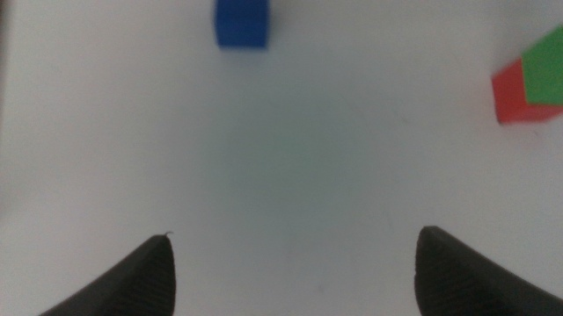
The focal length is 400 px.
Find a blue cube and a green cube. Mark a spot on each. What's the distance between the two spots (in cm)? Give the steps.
Blue cube: at (241, 14), depth ≈ 35.0 cm
Green cube: at (542, 57), depth ≈ 32.4 cm
Gap in the image plane ≈ 25.0 cm
Depth gap = 35.0 - 32.4 = 2.6 cm
Total distance = √(gap in the image plane² + depth gap²) = √(25.0² + 2.6²) = 25.1 cm
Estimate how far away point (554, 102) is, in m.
0.34
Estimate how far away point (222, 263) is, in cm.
35.7
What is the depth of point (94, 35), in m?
0.39
